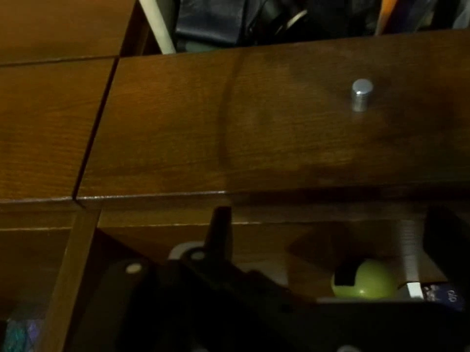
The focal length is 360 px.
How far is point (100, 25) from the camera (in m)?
0.302
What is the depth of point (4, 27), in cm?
31.6
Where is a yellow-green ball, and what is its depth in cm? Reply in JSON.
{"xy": [374, 286], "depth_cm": 25.4}
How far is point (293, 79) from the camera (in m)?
0.242
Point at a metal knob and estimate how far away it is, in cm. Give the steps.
Pixel: (363, 86)
Edges: (362, 78), (362, 111)
Apparent size = 111 − 78 = 33 px
Actual size ≈ 1.9 cm
Depth = focal length × actual size / apparent size = 360 × 1.9 / 33 = 20.7 cm
